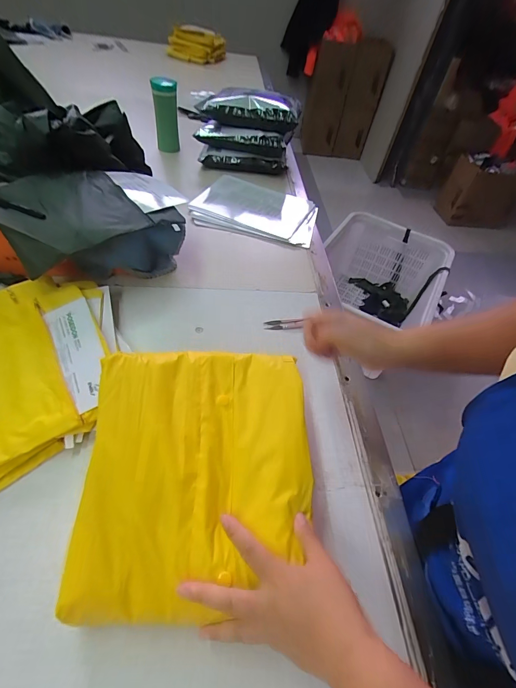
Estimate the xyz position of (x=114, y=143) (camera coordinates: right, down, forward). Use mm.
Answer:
(-412, -575, 934)

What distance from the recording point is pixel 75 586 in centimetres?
29.0

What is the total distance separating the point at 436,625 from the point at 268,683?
0.20 meters

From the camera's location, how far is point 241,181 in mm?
982

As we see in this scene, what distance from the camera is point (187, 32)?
1679mm

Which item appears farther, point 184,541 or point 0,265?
point 0,265

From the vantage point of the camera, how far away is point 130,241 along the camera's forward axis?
58.9cm

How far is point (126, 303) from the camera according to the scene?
624 mm

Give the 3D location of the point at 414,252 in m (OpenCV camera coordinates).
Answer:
(0.985, -0.577, 2.039)

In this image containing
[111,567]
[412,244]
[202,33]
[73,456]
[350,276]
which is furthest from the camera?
[350,276]

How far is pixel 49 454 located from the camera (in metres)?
0.43

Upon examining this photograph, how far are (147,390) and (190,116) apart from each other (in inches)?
53.60

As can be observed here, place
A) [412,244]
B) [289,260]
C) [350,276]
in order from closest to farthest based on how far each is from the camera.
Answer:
1. [289,260]
2. [412,244]
3. [350,276]

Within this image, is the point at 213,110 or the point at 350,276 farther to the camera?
the point at 350,276

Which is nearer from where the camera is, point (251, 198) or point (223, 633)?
point (223, 633)

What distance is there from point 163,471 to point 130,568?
0.09 m

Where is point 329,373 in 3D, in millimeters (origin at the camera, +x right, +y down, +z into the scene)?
(125, 52, 571)

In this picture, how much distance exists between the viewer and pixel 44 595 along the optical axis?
13.75 inches

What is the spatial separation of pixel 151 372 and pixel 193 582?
0.21 metres

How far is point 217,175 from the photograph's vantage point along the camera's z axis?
3.423ft

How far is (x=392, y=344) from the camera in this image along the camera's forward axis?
376 millimetres

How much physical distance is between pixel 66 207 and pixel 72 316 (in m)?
0.20

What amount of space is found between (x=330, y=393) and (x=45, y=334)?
0.48 m
